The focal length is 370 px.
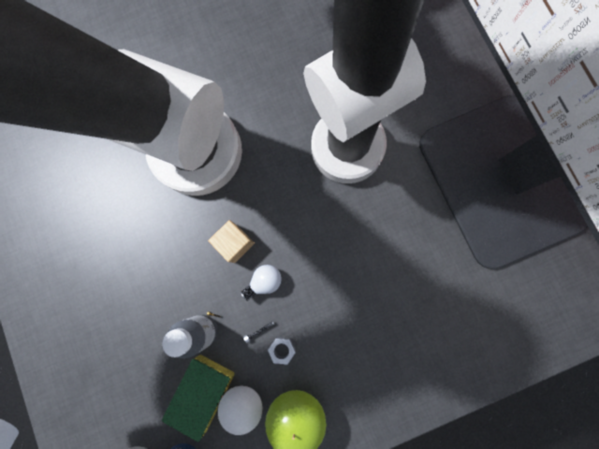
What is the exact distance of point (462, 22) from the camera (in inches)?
22.59

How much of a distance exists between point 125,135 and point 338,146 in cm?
24.5

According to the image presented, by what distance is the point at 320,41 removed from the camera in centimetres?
58.1

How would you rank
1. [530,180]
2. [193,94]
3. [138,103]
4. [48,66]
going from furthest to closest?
[530,180] → [193,94] → [138,103] → [48,66]

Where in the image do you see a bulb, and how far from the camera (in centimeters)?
(262, 282), 49.5 centimeters

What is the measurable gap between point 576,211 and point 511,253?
0.355 ft

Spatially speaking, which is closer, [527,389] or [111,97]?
[111,97]

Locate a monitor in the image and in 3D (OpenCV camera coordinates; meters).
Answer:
(562, 119), at (0.267, -0.107, 0.380)

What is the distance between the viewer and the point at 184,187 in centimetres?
52.2

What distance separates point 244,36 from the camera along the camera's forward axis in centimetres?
58.8

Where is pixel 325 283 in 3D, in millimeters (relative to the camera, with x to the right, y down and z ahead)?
(36, 84, 528)

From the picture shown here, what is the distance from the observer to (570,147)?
15.13 inches

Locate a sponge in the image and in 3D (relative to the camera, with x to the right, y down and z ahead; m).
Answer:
[197, 398], at (-0.132, 0.225, 0.484)

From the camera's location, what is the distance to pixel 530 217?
0.52 metres

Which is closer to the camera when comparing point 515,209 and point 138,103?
point 138,103

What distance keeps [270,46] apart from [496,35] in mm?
321

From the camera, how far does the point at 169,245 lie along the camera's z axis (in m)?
0.55

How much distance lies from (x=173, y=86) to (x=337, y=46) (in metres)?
0.18

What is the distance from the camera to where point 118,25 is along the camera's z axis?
60.2 cm

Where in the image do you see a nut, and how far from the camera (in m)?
(282, 358), 0.505 m

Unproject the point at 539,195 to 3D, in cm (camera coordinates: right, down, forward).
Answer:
(33.5, -4.0, 52.1)
